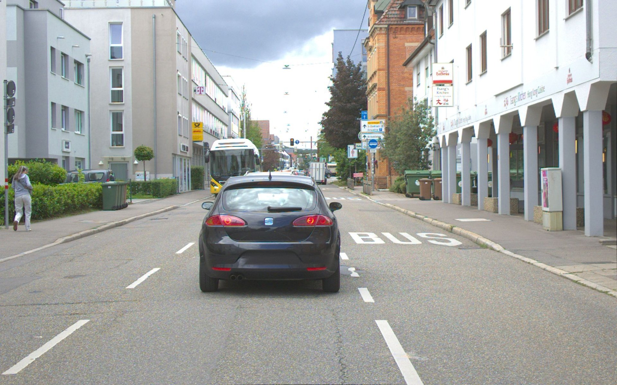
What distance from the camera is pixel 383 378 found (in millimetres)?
8107

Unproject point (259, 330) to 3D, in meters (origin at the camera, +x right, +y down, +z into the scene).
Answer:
(-0.43, 1.32, 10.30)

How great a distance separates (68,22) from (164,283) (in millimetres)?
44164

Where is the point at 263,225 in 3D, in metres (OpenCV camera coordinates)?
(-0.49, 0.43, 12.69)

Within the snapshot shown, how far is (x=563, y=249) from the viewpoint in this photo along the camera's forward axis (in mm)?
20542

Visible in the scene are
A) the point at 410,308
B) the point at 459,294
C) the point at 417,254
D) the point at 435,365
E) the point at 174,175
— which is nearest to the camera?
the point at 435,365

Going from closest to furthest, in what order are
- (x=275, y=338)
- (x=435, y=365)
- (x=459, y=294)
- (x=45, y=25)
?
(x=435, y=365)
(x=275, y=338)
(x=459, y=294)
(x=45, y=25)

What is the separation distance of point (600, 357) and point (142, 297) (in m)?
5.96

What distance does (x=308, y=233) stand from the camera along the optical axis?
12.7 meters

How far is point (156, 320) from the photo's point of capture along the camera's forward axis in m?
11.1

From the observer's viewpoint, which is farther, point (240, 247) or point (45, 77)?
point (45, 77)

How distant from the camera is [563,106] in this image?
30.1 m

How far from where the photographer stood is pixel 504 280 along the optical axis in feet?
50.5

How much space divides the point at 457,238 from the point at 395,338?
14829 mm

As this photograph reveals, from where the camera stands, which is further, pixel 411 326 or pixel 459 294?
pixel 459 294

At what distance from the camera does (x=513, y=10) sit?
31.8 metres

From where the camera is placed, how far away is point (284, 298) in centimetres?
1287

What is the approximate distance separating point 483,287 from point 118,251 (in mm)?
8772

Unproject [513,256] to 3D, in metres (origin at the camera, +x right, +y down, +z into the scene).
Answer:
(3.69, 1.19, 19.57)

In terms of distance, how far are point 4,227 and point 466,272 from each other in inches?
578

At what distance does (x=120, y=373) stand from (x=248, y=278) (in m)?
4.50

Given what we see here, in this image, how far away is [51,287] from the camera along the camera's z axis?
1481 cm
